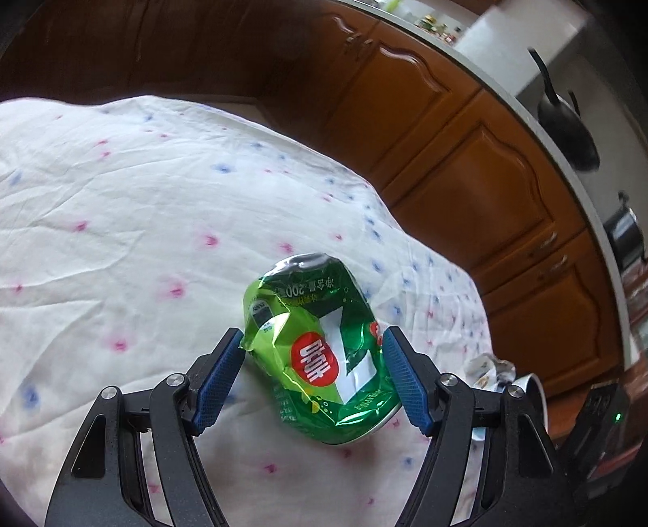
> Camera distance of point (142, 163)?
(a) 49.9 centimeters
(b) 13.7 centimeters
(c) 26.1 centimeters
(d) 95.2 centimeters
b
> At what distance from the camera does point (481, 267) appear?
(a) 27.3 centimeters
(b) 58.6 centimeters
b
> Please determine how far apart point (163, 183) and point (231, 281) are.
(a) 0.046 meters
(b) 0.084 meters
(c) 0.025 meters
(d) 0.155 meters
b
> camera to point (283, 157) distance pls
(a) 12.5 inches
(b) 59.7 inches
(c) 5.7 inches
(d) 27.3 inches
a
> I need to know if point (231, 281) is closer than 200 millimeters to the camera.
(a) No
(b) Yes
b
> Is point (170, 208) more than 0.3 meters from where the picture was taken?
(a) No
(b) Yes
a
